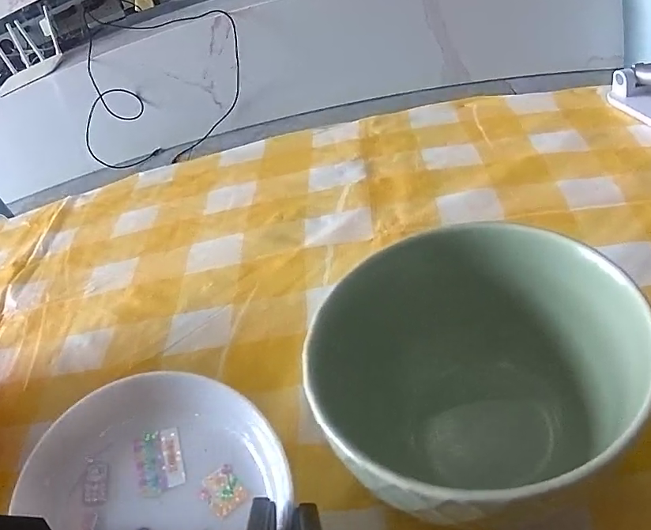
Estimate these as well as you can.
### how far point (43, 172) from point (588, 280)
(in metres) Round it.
1.52 m

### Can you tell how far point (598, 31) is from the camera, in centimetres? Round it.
123 cm

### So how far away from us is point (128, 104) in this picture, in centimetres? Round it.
134 cm

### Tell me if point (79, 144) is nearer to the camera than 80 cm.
No

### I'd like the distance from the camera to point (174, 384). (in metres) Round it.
0.17 m

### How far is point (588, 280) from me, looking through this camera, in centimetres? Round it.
16 cm

